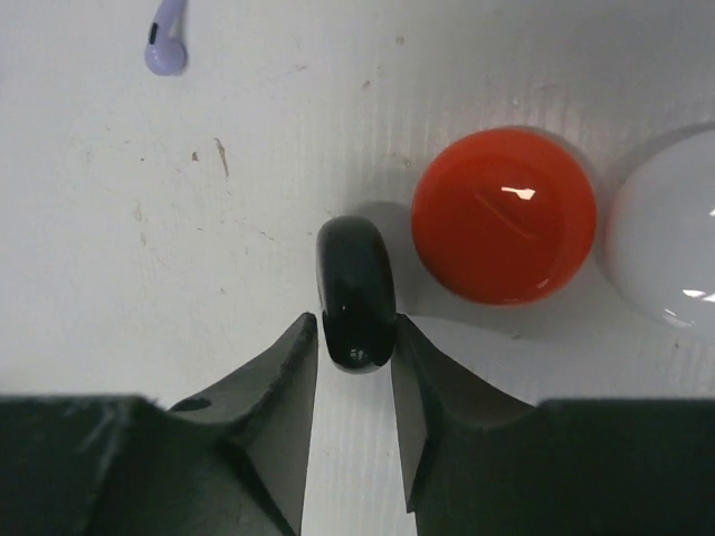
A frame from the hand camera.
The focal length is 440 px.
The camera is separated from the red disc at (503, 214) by 11.1cm.
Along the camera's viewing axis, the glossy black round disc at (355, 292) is 12.9cm out.
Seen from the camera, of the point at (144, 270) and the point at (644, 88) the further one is the point at (144, 270).
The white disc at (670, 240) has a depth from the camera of 9.6cm.
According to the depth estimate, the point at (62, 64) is 21.2cm from the camera.
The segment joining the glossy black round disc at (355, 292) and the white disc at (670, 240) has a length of 7.9cm.
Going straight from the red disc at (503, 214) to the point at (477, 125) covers 3.3cm.
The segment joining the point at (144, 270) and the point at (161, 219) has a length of 3.5cm.
